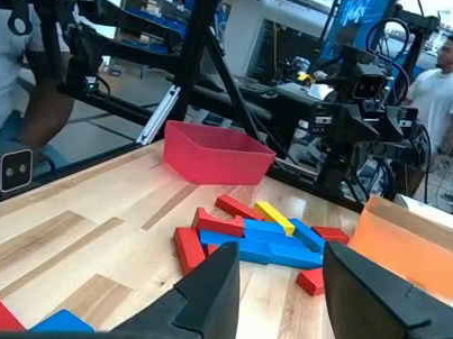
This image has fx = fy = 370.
Q1. Please state how far the red block at (228, 204) has to travel left/right, up/down and forward/back, in directions relative to the camera, to get to the yellow bar at (273, 216). Use cm. Round it.
A1. 7 cm right / 2 cm down / 2 cm forward

Q2. Quick check: if the gripper pushes 4 cm straight ahead, do the fingertips go beyond the blue block at (63, 322)?
A2. no

Q3. Relative to the yellow bar, which way is the blue block at (63, 322) in the photo: right or left?
A3. left

